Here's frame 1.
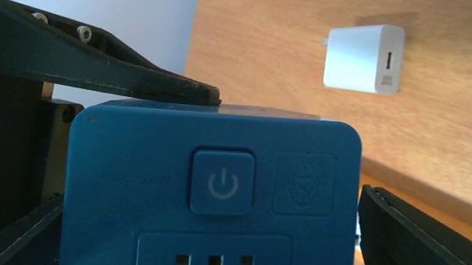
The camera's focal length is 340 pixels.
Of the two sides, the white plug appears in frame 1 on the right.
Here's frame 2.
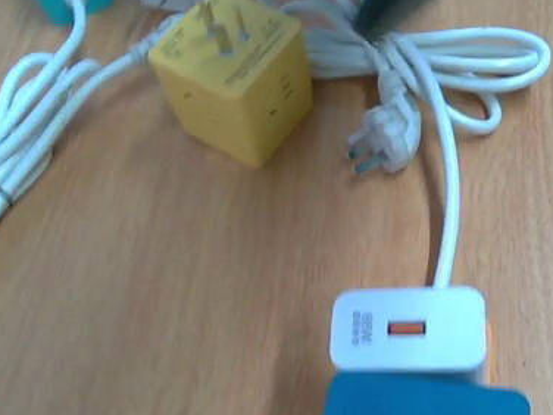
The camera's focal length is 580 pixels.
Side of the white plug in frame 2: right.
